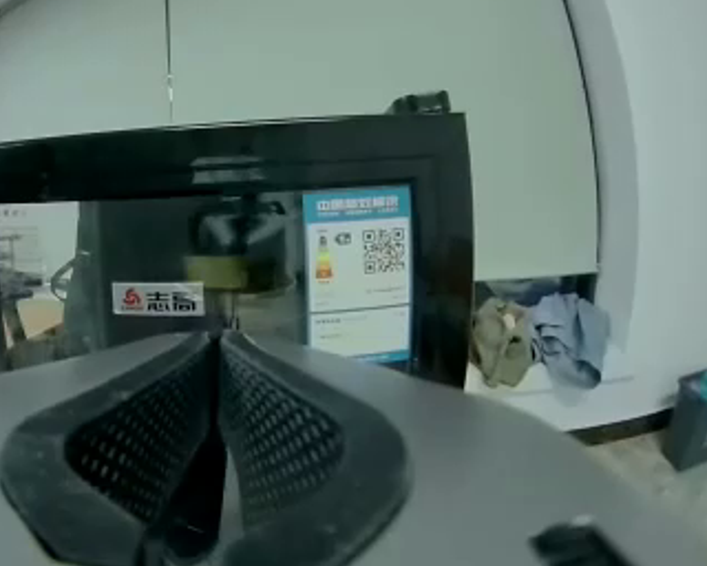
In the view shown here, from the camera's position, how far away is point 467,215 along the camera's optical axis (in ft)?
0.718

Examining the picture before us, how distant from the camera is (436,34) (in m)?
1.073

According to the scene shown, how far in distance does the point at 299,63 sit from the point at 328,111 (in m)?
0.237

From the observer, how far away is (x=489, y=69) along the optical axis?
43.66 inches

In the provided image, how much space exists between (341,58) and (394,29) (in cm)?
23.7

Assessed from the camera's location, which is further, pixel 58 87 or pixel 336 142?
pixel 58 87

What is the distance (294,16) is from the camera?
1.052 metres

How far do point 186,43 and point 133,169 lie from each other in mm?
1465

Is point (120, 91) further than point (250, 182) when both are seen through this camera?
Yes

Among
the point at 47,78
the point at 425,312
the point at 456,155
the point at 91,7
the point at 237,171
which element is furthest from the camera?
the point at 47,78

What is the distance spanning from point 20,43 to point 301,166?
2.653 meters

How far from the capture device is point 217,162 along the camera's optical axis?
179 mm

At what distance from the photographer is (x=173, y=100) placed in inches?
46.11

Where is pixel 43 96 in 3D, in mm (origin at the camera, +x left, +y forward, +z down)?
(1800, 1164, -1017)

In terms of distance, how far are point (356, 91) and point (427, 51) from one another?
0.311 metres

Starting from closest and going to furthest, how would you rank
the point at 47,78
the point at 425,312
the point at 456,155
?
the point at 456,155 < the point at 425,312 < the point at 47,78

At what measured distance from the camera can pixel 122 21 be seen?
103.5 centimetres

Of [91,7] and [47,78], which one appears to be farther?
[47,78]

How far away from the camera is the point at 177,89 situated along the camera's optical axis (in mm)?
1155

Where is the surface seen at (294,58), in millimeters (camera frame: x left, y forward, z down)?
(179, 1109, -870)

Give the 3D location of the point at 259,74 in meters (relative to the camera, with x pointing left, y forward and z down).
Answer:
(0.337, 1.132, -0.835)

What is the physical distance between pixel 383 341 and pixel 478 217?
3.806 feet

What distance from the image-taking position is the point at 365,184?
0.211 metres
